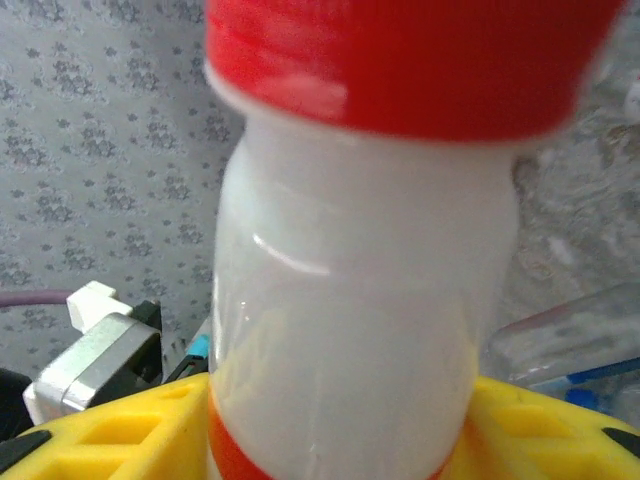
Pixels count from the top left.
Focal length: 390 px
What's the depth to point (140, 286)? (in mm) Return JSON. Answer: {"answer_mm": 675}
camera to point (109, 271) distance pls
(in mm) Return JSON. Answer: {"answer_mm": 638}
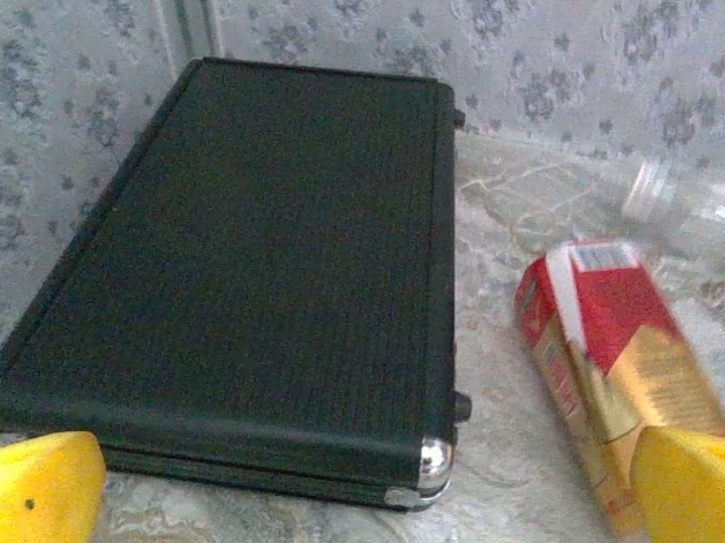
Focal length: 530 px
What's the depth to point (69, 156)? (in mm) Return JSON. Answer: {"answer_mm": 376}
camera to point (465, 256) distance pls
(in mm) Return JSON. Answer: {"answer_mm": 366}
